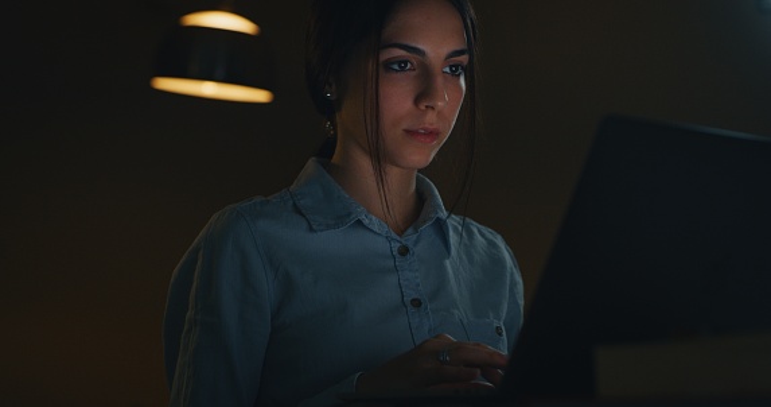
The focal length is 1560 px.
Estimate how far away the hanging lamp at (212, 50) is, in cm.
261.7
